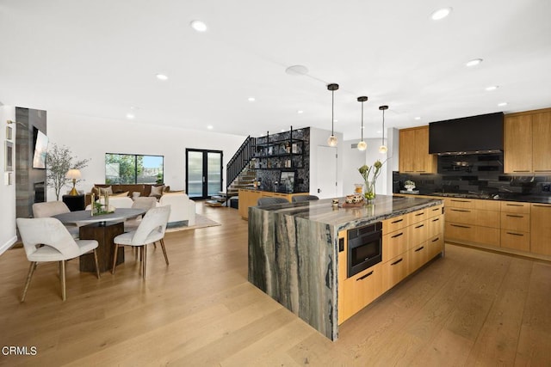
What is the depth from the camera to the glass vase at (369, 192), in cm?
358.7
